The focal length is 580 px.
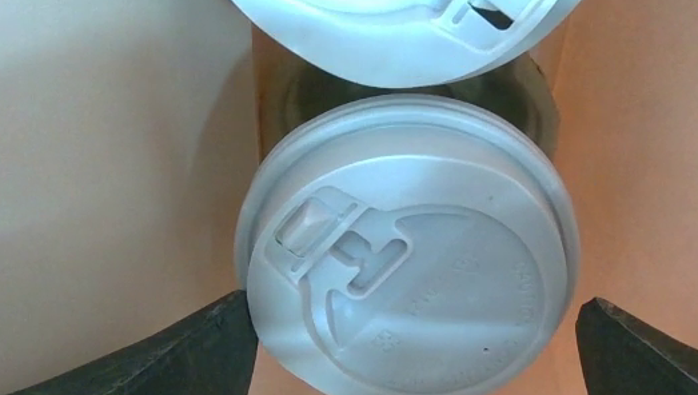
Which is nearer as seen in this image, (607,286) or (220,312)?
(220,312)

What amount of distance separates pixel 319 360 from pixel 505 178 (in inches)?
2.49

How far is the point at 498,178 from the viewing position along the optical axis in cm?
12.1

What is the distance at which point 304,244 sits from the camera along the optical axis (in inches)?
5.21

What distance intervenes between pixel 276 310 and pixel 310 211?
0.03 metres

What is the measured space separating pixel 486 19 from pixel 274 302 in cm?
8.0

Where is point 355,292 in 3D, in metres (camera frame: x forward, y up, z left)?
(0.136, -0.023, -0.002)

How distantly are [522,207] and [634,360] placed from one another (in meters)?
0.04

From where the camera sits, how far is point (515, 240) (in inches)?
4.96

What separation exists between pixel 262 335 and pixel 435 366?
4.4 cm

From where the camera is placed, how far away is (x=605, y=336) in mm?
116

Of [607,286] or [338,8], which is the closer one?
[338,8]

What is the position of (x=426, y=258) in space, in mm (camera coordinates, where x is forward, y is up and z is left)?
(132, -14, -18)

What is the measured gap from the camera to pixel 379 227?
12.9 cm

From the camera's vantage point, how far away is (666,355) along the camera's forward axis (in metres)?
0.09

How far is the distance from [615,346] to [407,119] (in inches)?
2.61

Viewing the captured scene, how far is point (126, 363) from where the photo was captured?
0.10m

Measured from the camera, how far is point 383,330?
0.14 meters

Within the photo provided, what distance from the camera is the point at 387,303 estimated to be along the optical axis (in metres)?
0.14

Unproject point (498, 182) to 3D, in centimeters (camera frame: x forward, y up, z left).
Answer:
(12.1, 0.3, -3.2)
